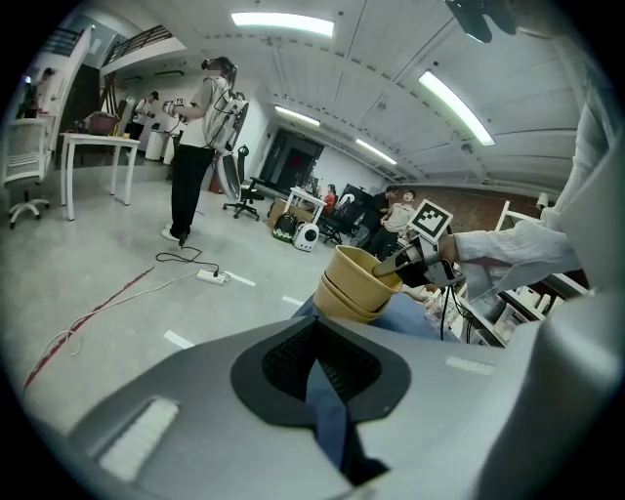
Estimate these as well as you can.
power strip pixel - x=212, y=276
